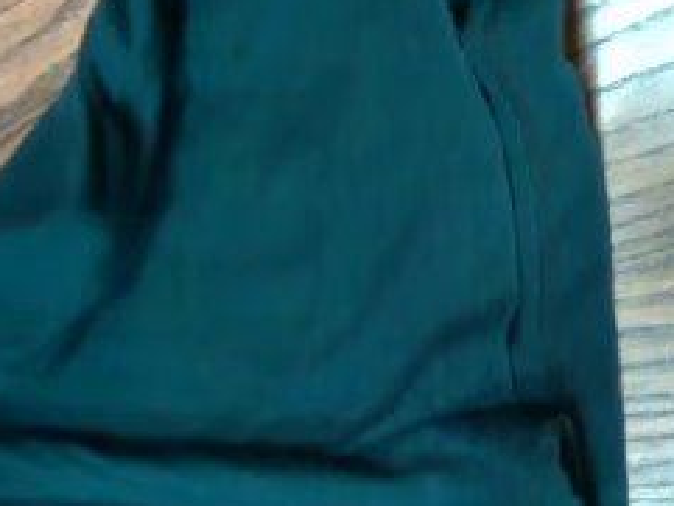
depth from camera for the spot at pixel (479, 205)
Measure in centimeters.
23.2 centimeters
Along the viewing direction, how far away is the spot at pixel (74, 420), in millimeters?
311 millimeters
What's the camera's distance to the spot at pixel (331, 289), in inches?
10.2 inches
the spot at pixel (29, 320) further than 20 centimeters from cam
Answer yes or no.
Yes
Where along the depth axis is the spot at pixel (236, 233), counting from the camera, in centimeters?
26.8 centimeters
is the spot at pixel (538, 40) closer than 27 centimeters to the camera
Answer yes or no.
Yes
